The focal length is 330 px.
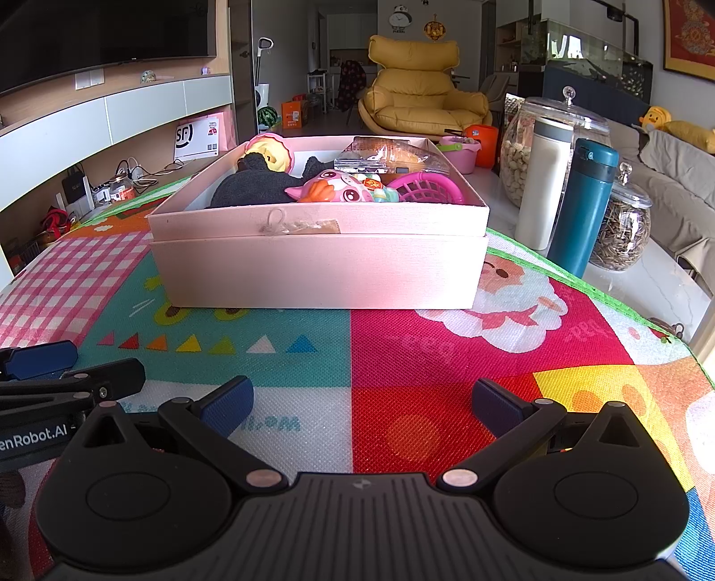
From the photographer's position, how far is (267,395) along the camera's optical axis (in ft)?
0.489

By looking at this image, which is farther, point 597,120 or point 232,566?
point 597,120

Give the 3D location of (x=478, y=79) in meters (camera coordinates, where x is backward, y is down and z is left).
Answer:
(-3.843, -3.212, -1.687)

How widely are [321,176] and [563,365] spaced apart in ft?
0.577

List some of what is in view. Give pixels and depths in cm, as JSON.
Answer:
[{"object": "white flask", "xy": [542, 183], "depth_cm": 44.7}, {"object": "pale pink cardboard box", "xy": [320, 267], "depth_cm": 17.9}, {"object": "dark plush toy", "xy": [254, 188], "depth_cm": 19.4}, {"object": "pink plastic basket", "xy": [426, 188], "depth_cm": 20.4}, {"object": "teal flask", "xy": [583, 206], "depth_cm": 34.5}, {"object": "yellow toy", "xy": [272, 151], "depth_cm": 29.4}]

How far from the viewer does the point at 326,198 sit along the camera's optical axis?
175 millimetres

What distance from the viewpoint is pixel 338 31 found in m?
4.204

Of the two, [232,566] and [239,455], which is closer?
[232,566]

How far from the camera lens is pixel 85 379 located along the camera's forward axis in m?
0.091

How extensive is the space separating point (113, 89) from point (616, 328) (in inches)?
65.91

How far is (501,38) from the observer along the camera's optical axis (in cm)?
320.1

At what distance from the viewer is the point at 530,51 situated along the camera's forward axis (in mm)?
1554

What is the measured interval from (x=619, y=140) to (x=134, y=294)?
230.4cm

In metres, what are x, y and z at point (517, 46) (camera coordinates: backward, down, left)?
(-2.898, -3.174, -1.927)

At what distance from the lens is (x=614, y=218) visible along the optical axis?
1.364 ft

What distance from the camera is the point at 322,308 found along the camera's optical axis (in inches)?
7.77

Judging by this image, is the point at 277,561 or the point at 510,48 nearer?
the point at 277,561

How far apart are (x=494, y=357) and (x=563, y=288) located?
0.109m
